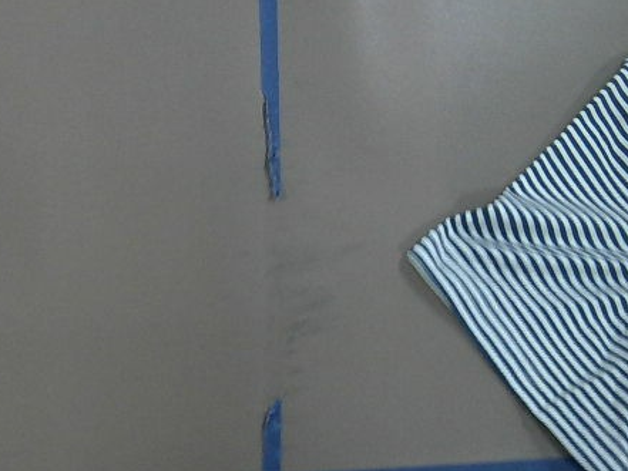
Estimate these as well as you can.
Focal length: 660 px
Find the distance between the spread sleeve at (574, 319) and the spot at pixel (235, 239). 186 millimeters
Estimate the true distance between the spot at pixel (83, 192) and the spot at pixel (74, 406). 102 millimeters
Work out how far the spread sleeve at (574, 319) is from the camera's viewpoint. 363 millimeters
